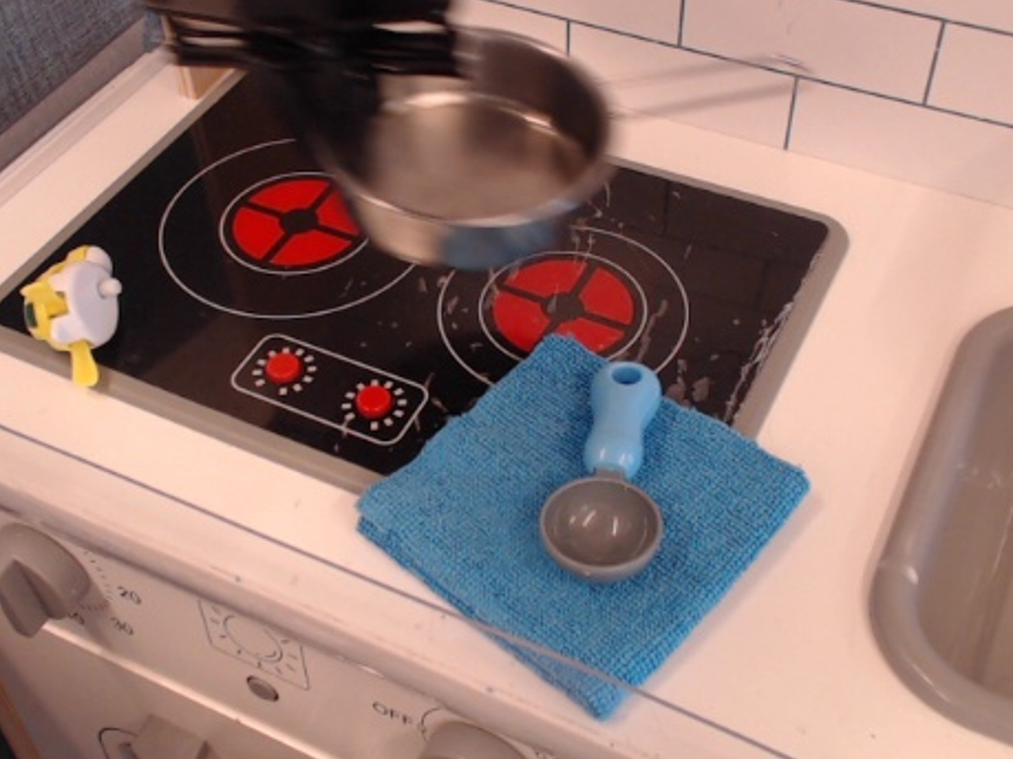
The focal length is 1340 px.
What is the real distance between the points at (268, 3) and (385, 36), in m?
0.04
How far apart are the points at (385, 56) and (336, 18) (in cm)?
2.3
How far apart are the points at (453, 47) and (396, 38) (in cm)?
2.0
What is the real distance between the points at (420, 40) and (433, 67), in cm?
0.9
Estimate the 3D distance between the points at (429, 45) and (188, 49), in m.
0.08
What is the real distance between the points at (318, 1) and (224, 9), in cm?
3.5
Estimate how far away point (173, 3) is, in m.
0.42
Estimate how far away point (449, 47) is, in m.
0.42
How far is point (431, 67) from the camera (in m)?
0.43
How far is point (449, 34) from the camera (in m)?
0.42
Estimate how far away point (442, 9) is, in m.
0.41
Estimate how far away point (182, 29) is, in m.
0.44
